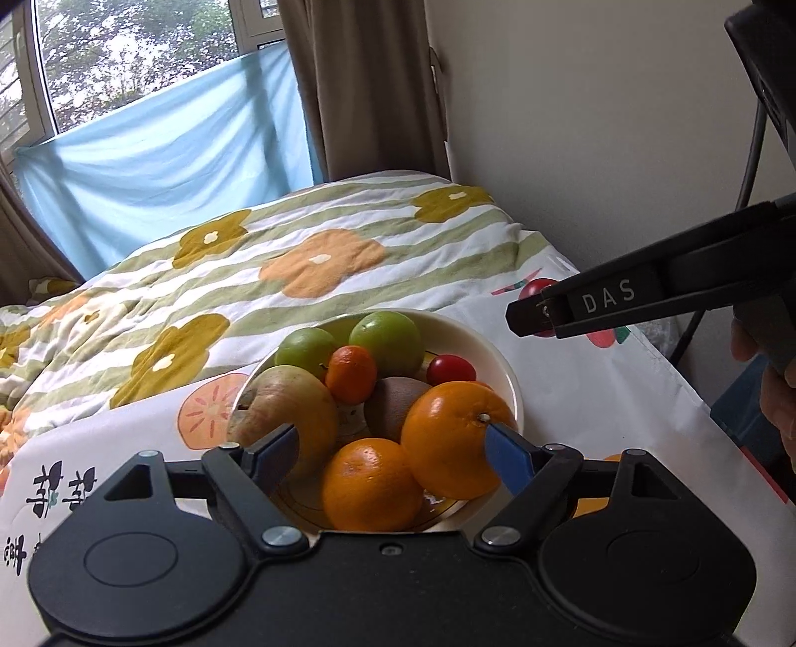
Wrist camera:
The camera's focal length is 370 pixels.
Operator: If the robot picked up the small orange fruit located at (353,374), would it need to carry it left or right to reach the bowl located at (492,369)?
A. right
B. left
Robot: A
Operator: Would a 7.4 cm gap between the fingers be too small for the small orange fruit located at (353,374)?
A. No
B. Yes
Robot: A
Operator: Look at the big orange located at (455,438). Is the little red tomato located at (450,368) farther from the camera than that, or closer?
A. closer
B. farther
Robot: B
